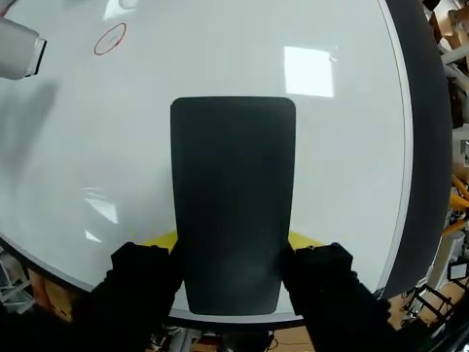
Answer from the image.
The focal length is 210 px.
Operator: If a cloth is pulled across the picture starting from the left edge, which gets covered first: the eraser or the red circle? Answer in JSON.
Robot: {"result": "the red circle"}
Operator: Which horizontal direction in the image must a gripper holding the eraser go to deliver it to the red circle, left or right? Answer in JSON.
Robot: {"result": "left"}
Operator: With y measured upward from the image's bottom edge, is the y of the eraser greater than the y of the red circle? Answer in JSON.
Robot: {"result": "no"}
